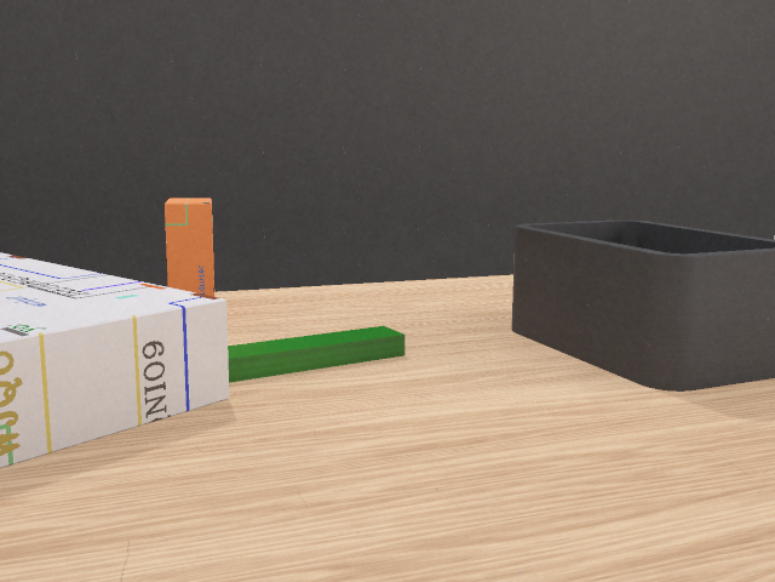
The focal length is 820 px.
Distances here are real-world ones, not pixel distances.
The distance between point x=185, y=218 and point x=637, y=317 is 294 millimeters.
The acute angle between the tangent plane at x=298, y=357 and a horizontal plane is 90 deg.
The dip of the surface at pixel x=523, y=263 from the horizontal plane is 90 deg.
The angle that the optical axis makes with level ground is 11 deg.
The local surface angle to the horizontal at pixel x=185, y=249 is 90 deg.
